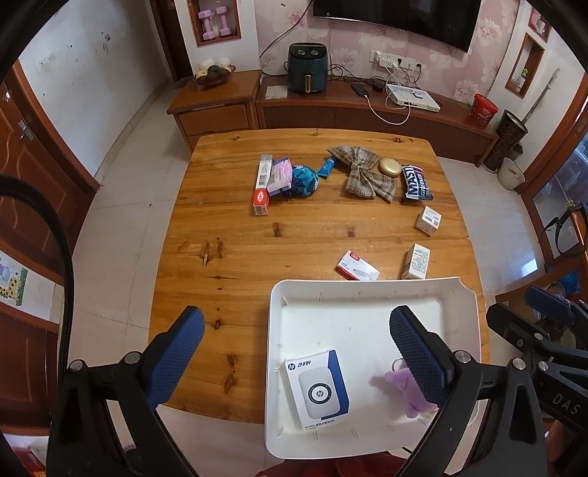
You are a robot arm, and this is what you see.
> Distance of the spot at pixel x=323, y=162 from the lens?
About 45.7 cm.
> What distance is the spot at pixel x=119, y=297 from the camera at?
About 83.4 cm.
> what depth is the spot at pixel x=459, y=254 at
About 32.5 cm.
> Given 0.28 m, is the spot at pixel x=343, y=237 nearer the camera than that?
No.
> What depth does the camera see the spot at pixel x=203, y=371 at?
About 30.3 cm.
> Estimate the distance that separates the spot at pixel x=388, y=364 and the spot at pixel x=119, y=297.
About 110.9 cm.
